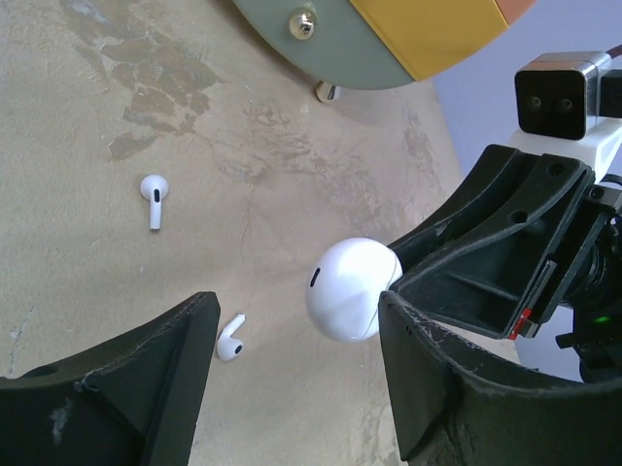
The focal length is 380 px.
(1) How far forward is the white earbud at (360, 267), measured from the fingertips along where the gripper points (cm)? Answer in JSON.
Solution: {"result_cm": 1.9}
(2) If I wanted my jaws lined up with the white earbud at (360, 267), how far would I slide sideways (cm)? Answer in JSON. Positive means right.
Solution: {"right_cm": 2.7}
